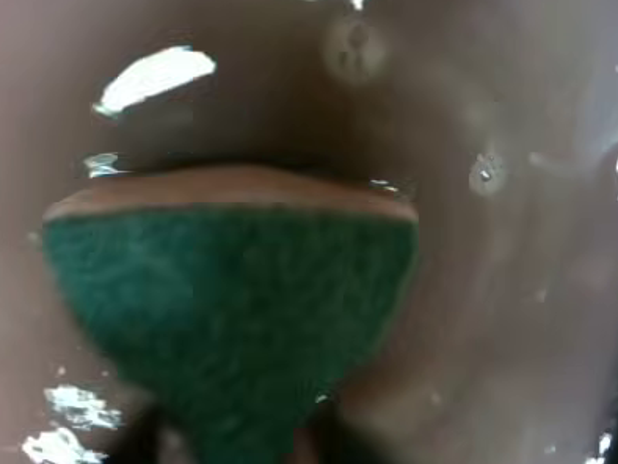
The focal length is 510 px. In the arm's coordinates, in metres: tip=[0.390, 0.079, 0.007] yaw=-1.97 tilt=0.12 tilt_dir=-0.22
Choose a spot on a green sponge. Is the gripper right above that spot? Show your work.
Green sponge: at (234, 298)
Where the gripper would land: (237, 418)
Error right in the image ≈ 0.000 m
Error up in the image ≈ 0.029 m
Image right, in the arm's axes = (cos(yaw), sin(yaw)) = (cos(-1.97), sin(-1.97)) = (-0.389, -0.921)
Image up, in the arm's axes = (-sin(yaw), cos(yaw)) = (0.921, -0.389)
Move = error right * image right + error up * image up = 0.000 * (-0.389, -0.921) + 0.029 * (0.921, -0.389) = (0.027, -0.011) m
Target = tip + move = (0.390, 0.079) + (0.027, -0.011) = (0.417, 0.068) m
Distance to move = sqrt(0.027^2 + (-0.011)^2) = 0.029 m
Lined up (within 0.02 m)? 0.029 >= 0.02, so no
